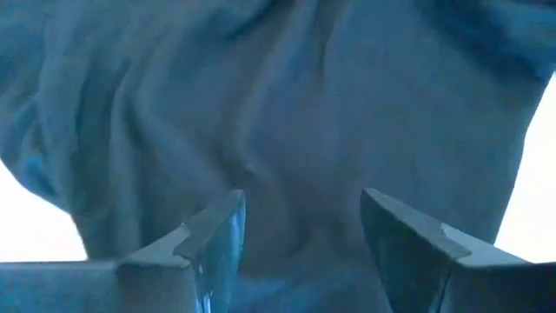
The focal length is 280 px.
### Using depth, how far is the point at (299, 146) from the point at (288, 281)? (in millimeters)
Roughly 80 mm.

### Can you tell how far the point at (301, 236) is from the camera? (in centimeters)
Roughly 16.6 cm.

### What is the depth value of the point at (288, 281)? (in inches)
Roughly 6.1 in.

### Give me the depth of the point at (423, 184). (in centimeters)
Roughly 17.6 cm.

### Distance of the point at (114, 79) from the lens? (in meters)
Roughly 0.197 m.

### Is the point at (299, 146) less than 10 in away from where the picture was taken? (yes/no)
Yes.

